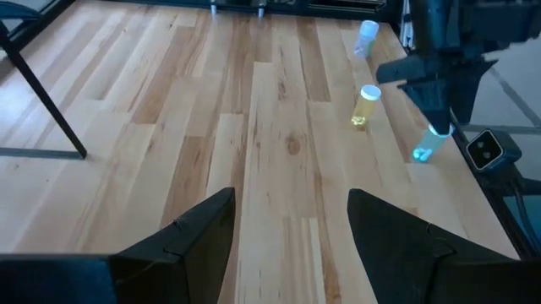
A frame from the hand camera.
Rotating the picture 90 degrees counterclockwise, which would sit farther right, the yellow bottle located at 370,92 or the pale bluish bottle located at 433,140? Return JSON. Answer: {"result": "the pale bluish bottle"}
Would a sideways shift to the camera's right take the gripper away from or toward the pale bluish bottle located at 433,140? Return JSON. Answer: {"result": "toward"}
